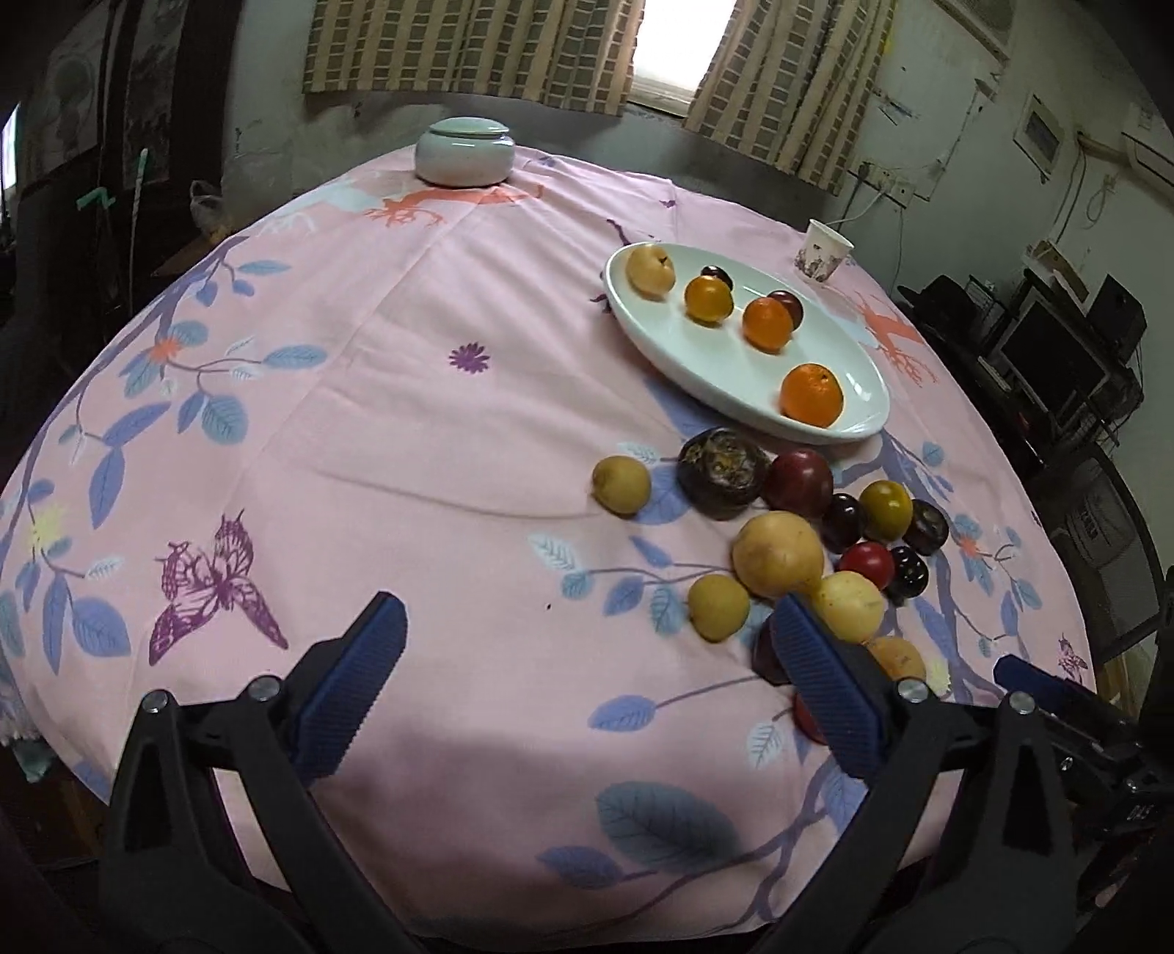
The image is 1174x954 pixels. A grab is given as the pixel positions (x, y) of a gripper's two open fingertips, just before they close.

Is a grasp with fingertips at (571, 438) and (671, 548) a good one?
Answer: Yes

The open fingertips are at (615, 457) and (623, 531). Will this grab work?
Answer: Yes

